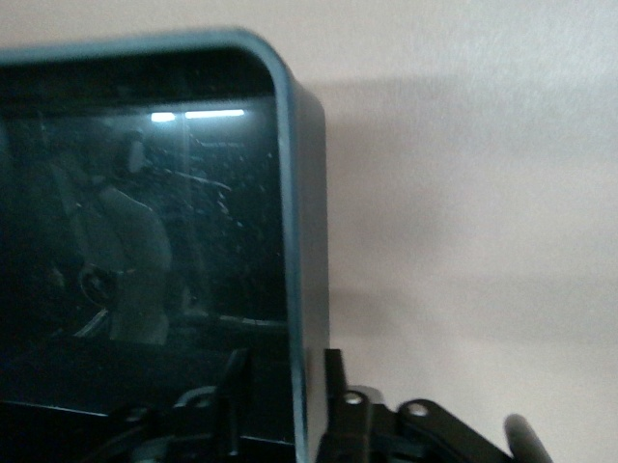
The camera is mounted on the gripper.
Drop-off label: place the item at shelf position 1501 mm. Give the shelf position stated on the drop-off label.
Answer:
The shelf position is 1501 mm.
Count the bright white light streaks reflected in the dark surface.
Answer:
Two streaks
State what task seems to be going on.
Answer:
The gripper seems to be reaching for or gripping the edge of a grey-framed object with a dark, shiny front.
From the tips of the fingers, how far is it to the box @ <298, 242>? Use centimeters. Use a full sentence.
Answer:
The gap from the gripper tips to the box @ <298, 242> is around 8.5 cm.
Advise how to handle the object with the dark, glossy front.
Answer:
Gently, without scratching the front
